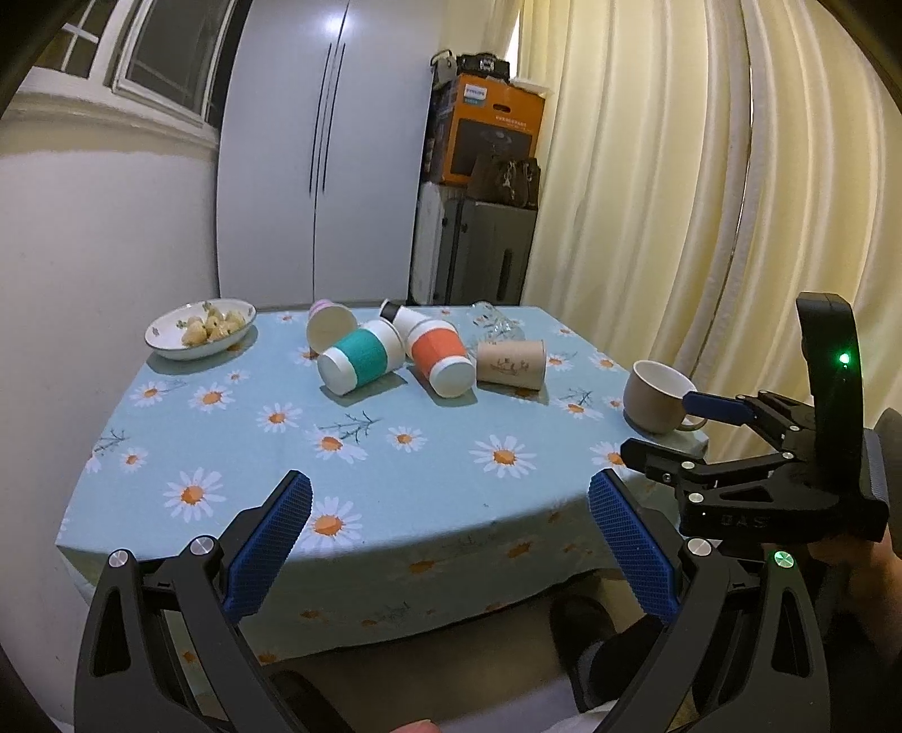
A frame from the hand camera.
<question>Is the orange-sleeved cup at (437, 349) narrow enough for a parallel gripper with a 0.042 meters stroke? Return JSON.</question>
<answer>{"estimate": false}</answer>
<question>the spot where the brown paper cup at (502, 362) is: what camera-relative move (left/right, up/down, forward/back) gets the orange-sleeved cup at (437, 349) there? Use m. Use signs: + is right and down and forward. Return JSON.</question>
<answer>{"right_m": 0.081, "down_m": 0.014, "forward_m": 0.021}</answer>
